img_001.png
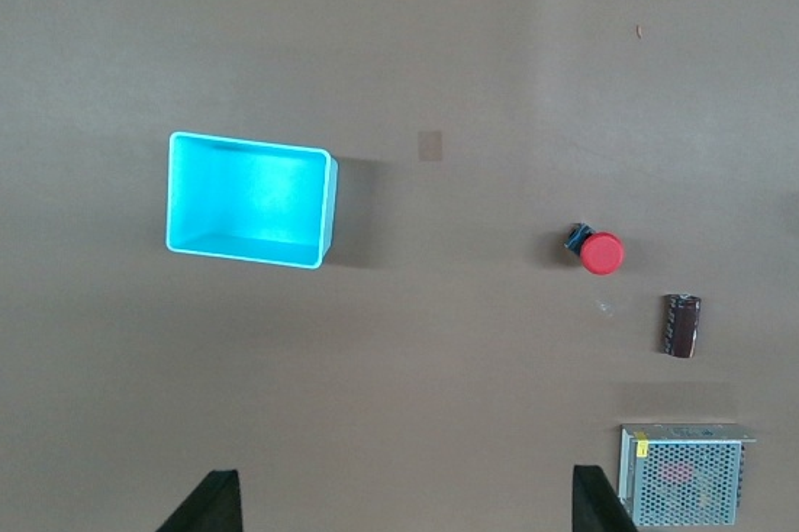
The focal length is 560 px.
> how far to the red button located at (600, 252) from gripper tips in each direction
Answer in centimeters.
Right: 14.9 centimeters, up: 4.6 centimeters, forward: 34.5 centimeters
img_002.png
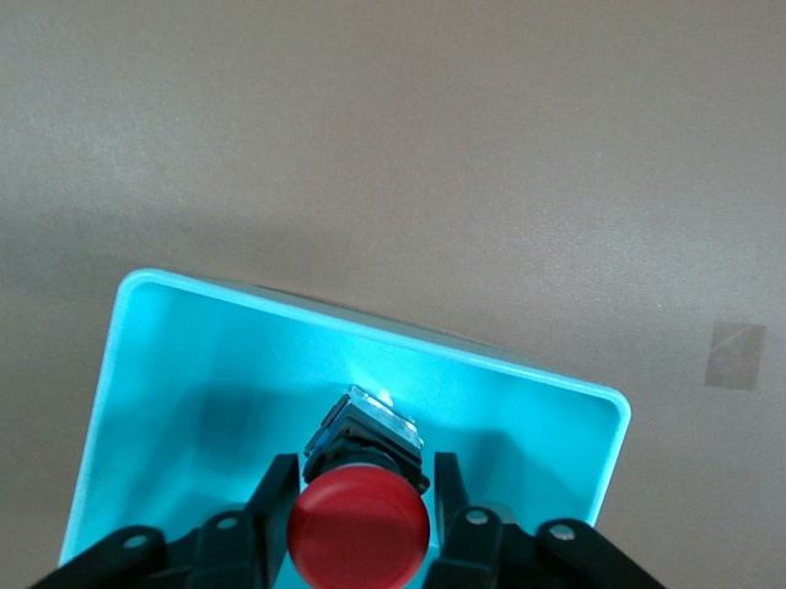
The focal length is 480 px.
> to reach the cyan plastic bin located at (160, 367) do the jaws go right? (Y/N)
N
